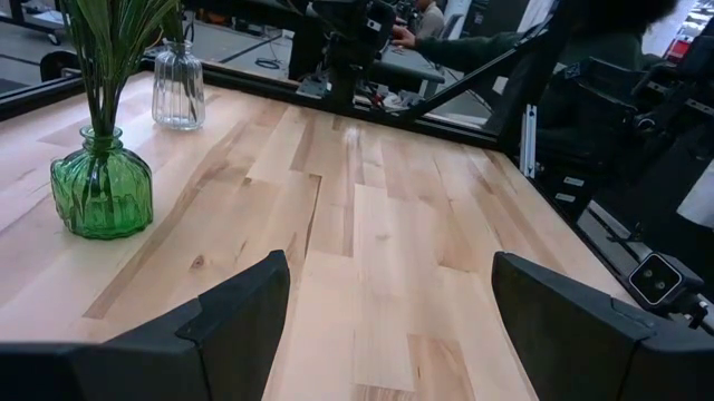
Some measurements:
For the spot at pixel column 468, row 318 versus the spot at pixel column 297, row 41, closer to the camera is the spot at pixel column 468, row 318.
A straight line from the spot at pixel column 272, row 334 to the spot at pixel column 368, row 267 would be 25 cm long.
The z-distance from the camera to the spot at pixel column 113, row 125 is 27 cm.
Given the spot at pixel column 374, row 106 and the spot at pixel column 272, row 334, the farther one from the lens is the spot at pixel column 374, row 106.
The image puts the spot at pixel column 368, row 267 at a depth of 34 cm.
